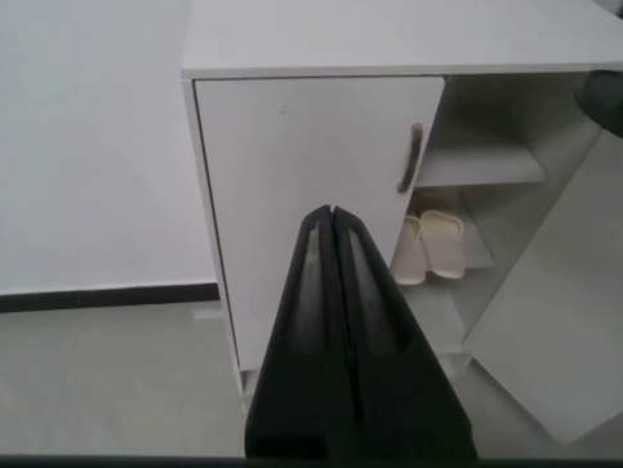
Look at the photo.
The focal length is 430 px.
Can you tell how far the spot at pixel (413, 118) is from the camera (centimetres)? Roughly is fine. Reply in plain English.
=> The spot at pixel (413, 118) is at a depth of 43 centimetres.
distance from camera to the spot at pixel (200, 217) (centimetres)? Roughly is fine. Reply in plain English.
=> Measured from the camera, the spot at pixel (200, 217) is 87 centimetres away.
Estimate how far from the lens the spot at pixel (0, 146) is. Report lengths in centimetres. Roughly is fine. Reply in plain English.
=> From the viewpoint of this photo, the spot at pixel (0, 146) is 69 centimetres away.
